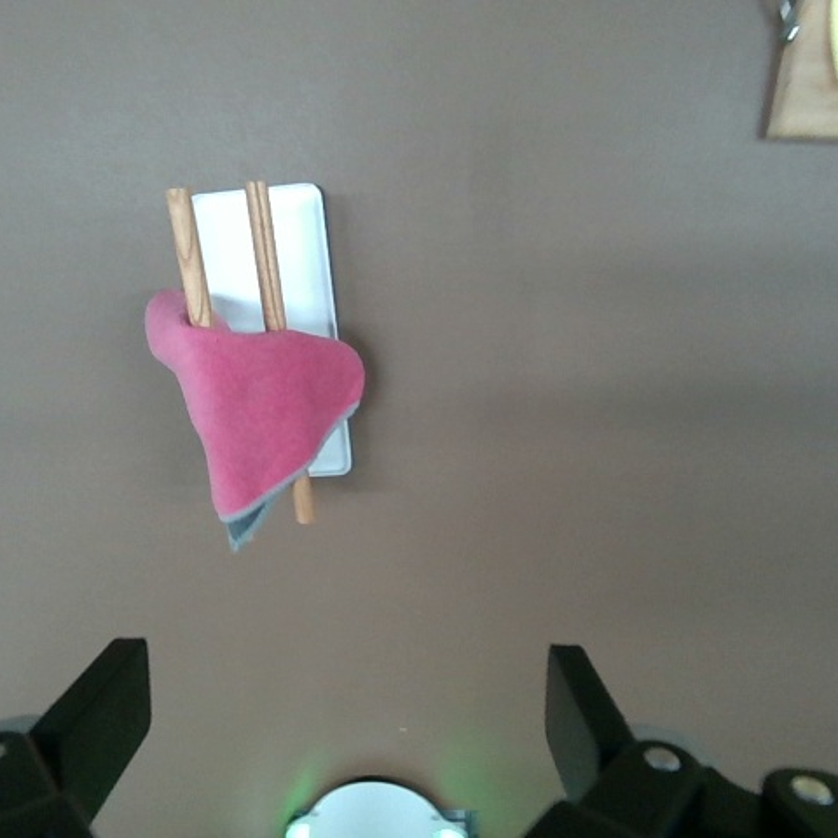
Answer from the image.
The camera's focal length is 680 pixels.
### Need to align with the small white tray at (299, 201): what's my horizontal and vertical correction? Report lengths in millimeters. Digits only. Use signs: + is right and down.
(-62, -205)

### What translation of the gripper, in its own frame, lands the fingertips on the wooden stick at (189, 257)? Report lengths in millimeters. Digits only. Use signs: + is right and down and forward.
(-126, -150, 303)

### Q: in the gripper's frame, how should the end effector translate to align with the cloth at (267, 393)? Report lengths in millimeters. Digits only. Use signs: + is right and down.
(-73, -58)

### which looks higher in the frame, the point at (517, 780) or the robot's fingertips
the robot's fingertips

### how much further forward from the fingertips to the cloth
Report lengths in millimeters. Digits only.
295

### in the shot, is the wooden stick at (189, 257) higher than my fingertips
yes

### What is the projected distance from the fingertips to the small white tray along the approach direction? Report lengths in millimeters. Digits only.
381

